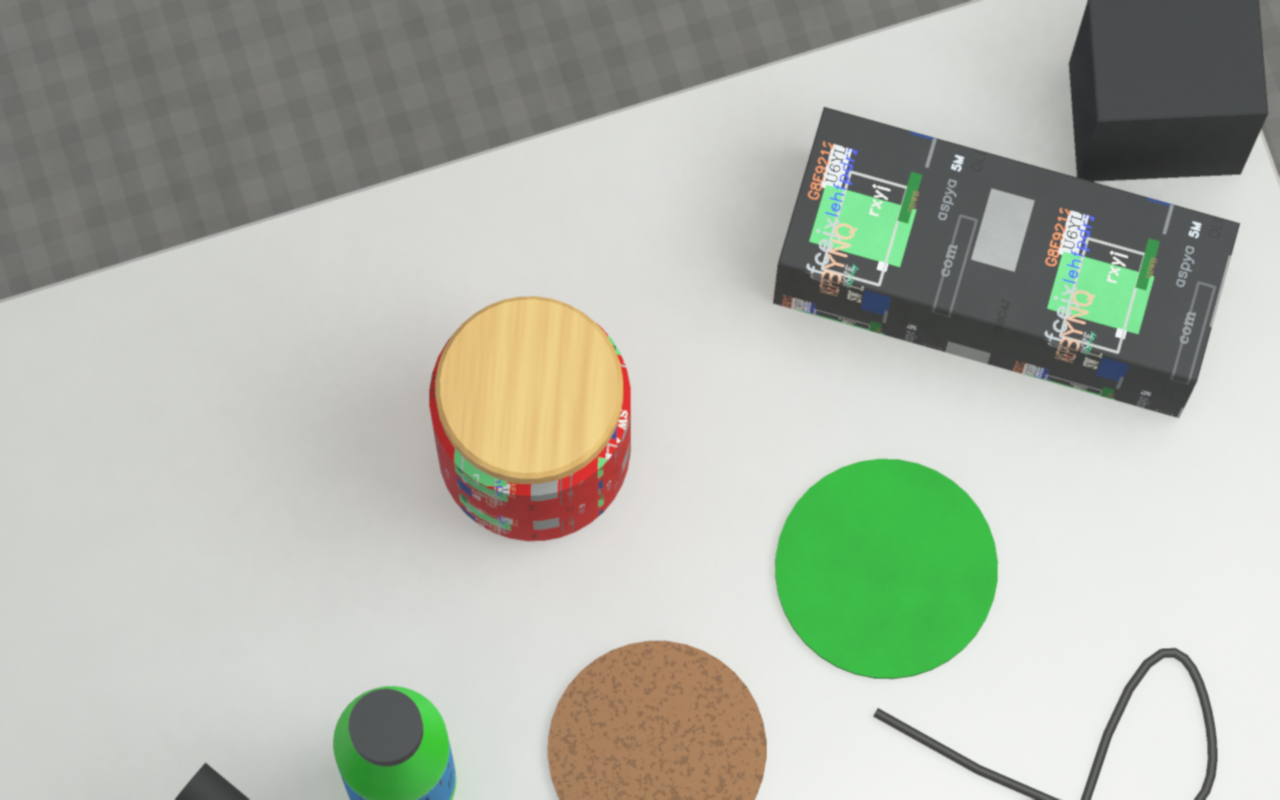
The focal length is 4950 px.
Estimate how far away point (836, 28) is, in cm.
310.7
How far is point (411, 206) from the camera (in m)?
2.21
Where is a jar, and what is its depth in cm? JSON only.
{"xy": [531, 418], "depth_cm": 206.0}
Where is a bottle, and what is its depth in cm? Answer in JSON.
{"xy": [394, 747], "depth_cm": 200.3}
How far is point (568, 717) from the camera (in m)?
2.15
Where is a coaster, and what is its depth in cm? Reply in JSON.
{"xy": [886, 568], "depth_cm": 216.7}
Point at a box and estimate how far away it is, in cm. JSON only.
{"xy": [1004, 262], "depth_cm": 212.8}
